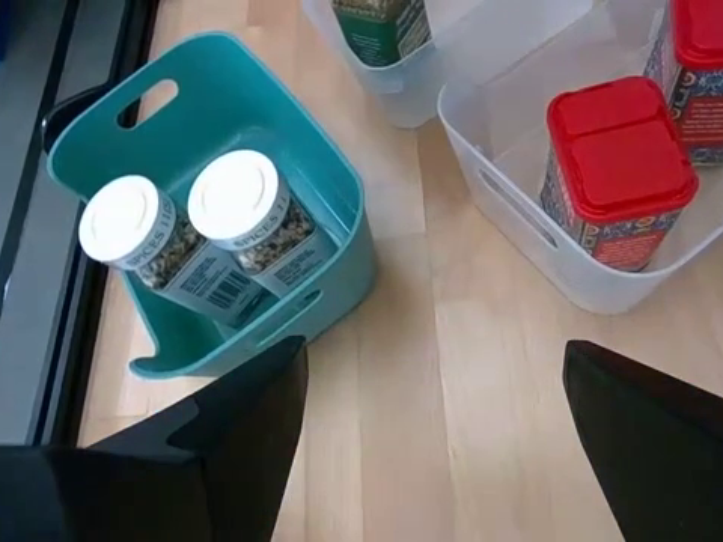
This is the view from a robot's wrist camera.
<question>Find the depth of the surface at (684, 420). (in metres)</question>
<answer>That's 0.066 m.</answer>
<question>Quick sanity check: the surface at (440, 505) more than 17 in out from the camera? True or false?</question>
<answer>false</answer>
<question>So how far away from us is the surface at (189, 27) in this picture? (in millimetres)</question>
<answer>Estimated at 454 mm.</answer>
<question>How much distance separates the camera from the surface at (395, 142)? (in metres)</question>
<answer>Around 0.339 m.</answer>
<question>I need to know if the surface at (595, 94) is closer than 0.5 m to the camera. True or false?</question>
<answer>true</answer>
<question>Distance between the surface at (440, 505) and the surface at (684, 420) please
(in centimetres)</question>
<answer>About 20.3 cm.</answer>
